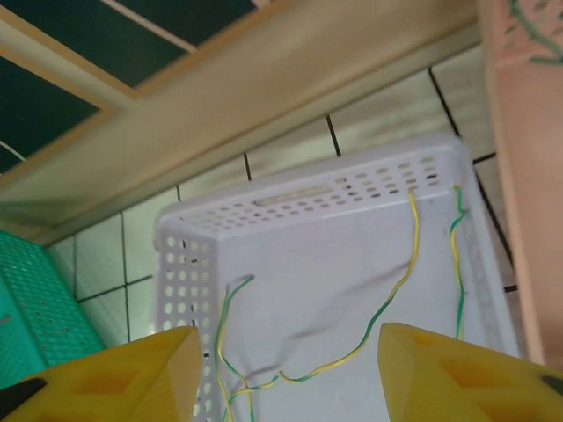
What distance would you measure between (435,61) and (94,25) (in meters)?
0.293

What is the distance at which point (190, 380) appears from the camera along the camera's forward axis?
3.39 inches

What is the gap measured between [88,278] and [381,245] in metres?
0.388

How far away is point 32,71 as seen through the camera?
281 millimetres

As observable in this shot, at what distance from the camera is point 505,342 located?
176mm

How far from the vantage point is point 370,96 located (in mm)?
330

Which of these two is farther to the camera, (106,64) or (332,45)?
(332,45)

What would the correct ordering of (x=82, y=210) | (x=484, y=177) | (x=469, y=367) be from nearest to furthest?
(x=469, y=367), (x=484, y=177), (x=82, y=210)

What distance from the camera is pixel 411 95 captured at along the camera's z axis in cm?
31.2

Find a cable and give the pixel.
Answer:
(369, 327)

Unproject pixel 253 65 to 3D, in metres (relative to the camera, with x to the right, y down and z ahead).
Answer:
(-0.025, -0.136, 0.316)

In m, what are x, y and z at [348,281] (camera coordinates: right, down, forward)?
(0.058, 0.058, 0.299)

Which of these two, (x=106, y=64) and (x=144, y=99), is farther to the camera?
(x=144, y=99)

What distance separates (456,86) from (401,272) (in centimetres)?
16.8

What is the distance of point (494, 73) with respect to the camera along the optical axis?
20.7cm

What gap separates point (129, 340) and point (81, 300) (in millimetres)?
109

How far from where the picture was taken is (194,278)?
0.343 metres

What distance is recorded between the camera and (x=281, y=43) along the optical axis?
0.981 ft
